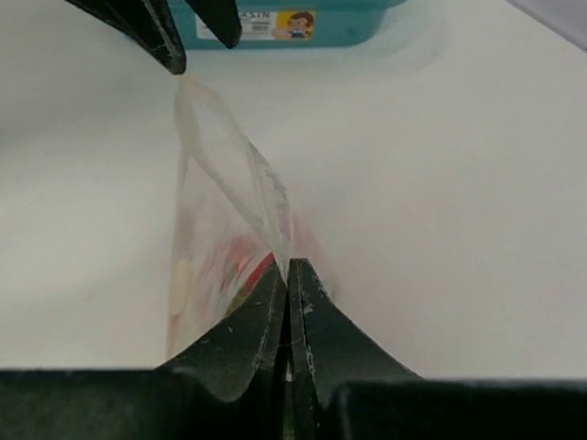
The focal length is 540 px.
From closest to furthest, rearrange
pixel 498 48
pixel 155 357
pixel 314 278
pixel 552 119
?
1. pixel 314 278
2. pixel 155 357
3. pixel 552 119
4. pixel 498 48

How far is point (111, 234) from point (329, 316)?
0.409 meters

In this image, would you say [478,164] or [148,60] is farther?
[148,60]

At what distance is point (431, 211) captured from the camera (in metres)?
0.506

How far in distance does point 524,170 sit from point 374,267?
19.8 centimetres

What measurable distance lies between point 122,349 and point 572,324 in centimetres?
37.4

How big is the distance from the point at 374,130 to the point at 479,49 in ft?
0.621

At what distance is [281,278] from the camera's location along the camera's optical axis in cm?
12.6

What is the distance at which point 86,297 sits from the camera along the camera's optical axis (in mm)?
446

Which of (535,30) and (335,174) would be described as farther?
(535,30)

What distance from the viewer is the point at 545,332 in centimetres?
45.0

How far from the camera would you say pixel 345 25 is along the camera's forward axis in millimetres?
571

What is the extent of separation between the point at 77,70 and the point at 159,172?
6.60 inches

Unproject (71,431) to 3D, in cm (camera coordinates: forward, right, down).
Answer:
(3.2, -1.3, 1.2)

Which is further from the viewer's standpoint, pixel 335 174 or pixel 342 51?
pixel 342 51

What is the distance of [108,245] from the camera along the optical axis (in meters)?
0.470

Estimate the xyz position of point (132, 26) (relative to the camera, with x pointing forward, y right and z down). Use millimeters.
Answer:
(235, -72, -86)

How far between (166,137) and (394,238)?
244mm

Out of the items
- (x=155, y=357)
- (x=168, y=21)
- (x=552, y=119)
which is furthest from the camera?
(x=552, y=119)

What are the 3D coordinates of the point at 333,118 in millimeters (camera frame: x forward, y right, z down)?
(558, 42, -107)

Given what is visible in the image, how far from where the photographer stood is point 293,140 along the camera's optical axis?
54.0 centimetres

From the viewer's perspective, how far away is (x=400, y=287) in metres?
0.464

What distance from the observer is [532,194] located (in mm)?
521
